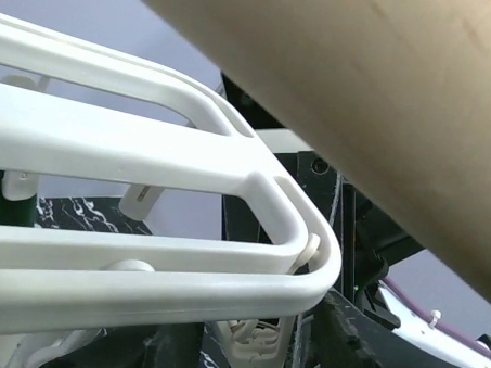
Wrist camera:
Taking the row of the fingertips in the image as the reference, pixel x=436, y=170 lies above it.
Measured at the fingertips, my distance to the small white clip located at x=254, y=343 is 19 mm.
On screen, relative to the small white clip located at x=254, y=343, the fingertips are higher.
